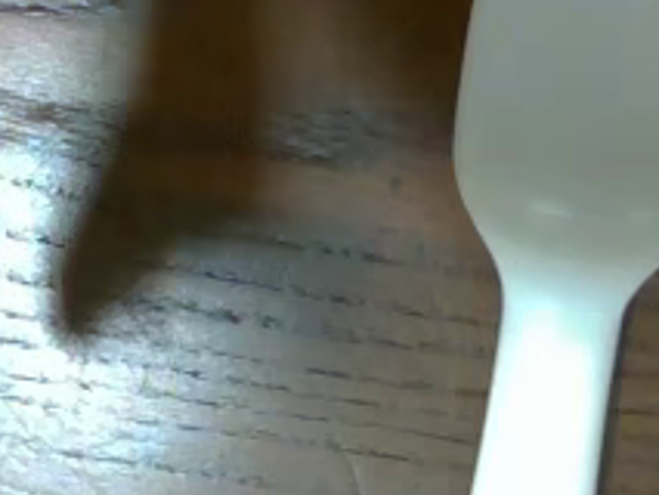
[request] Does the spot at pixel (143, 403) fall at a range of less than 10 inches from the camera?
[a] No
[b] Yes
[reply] b
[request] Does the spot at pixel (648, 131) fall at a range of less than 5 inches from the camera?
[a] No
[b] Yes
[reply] b
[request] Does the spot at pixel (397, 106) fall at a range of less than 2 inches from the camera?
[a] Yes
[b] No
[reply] b
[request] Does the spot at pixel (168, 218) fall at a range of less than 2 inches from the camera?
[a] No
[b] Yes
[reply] a
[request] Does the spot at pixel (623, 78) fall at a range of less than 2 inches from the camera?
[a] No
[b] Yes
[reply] a
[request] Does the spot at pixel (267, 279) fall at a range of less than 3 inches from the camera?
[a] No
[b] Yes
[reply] a
